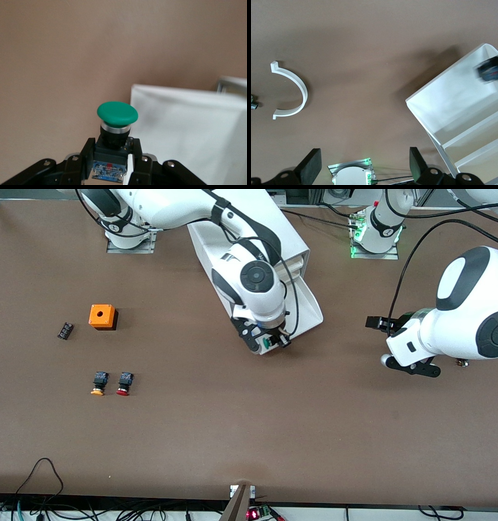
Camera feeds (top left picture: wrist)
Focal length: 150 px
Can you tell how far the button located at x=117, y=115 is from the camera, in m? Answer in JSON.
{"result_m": 0.133}
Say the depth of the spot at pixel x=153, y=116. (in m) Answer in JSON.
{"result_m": 0.258}
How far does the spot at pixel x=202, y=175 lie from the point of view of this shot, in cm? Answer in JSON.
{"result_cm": 28.8}
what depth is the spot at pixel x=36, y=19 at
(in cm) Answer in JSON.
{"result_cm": 29.8}
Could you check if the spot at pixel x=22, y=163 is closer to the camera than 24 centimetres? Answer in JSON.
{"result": false}
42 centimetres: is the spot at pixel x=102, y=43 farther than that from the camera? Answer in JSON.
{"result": false}
